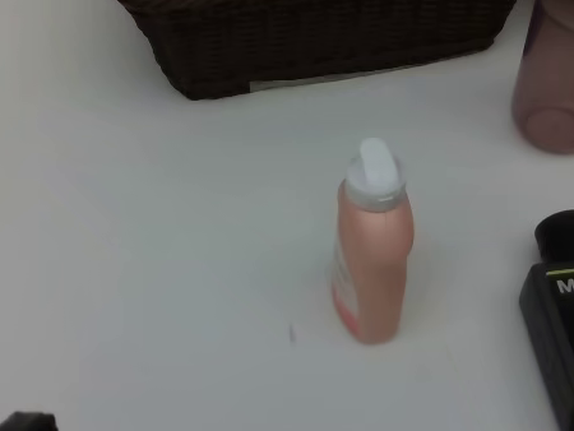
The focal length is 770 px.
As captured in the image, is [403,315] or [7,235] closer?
[403,315]

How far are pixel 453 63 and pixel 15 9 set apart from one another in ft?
1.10

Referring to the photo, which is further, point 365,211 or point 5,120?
point 5,120

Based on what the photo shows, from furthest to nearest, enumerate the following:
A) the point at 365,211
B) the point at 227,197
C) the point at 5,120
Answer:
the point at 5,120
the point at 227,197
the point at 365,211

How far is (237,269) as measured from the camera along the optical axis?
45.0cm

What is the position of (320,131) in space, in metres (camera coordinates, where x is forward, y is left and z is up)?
(0.519, -0.023, 0.056)

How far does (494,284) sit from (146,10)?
0.26 meters

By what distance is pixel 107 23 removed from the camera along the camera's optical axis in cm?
59.5

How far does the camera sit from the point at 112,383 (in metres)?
0.41

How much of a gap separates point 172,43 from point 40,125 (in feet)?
0.37

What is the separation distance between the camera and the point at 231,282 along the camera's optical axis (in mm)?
445

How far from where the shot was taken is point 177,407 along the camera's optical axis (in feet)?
1.30

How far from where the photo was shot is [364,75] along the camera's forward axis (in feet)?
1.81

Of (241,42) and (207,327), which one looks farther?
(241,42)

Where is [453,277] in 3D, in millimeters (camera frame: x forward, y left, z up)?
(443, -96, -36)

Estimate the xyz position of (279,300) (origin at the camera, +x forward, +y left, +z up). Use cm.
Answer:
(43.6, 0.4, -4.8)

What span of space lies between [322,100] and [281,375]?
212 mm

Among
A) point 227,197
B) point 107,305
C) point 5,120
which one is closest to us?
point 107,305

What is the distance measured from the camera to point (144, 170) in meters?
0.50

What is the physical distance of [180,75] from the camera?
0.52 m

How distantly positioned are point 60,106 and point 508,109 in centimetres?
30.6

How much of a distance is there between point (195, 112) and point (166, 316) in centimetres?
16.3

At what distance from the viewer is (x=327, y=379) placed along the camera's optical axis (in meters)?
0.41
